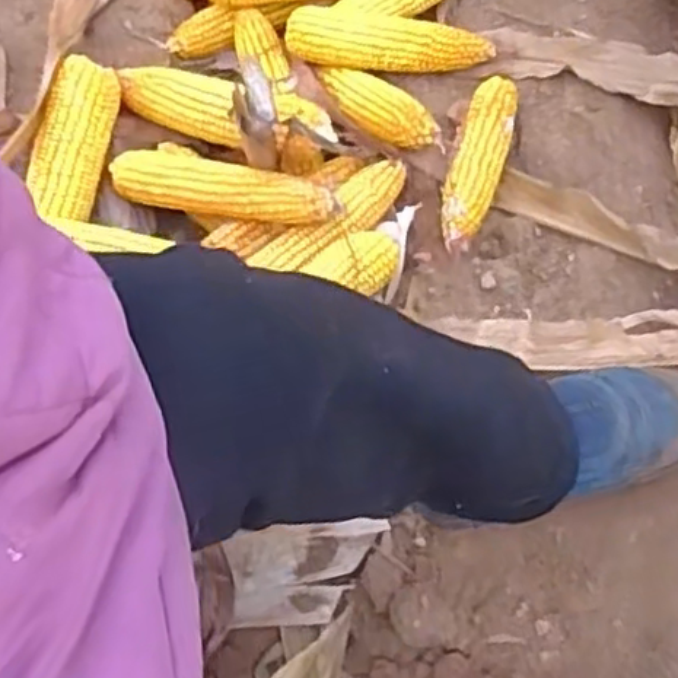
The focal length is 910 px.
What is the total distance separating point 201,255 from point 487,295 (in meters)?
0.432

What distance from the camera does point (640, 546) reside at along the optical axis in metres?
0.674

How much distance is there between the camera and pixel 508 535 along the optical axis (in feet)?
2.266

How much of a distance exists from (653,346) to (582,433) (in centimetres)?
10.5

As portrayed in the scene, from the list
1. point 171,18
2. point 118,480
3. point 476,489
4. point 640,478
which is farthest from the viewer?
point 171,18

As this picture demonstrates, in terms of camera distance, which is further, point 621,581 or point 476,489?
point 621,581

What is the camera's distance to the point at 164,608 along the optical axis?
0.263m

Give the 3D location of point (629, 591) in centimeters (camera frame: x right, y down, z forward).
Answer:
(21.2, 18.2, 66.7)

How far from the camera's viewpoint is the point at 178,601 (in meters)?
0.271

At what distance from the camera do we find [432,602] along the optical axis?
0.682m

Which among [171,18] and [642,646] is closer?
[642,646]

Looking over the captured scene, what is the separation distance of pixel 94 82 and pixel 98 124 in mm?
38

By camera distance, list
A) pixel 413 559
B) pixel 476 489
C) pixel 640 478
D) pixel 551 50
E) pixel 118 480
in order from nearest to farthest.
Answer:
pixel 118 480
pixel 476 489
pixel 640 478
pixel 413 559
pixel 551 50

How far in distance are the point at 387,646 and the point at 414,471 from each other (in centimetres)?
29.9

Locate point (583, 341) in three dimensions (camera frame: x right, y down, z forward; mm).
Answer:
(187, 2, 683)

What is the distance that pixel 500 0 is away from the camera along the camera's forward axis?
847 millimetres

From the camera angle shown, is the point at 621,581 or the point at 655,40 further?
the point at 655,40

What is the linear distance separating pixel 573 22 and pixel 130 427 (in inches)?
27.23

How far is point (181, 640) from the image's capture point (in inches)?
10.65

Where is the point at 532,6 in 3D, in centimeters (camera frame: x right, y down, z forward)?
(18.6, -31.9, 83.5)

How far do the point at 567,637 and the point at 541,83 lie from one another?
1.515 ft

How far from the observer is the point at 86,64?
2.611 ft

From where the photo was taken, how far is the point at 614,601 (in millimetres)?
665
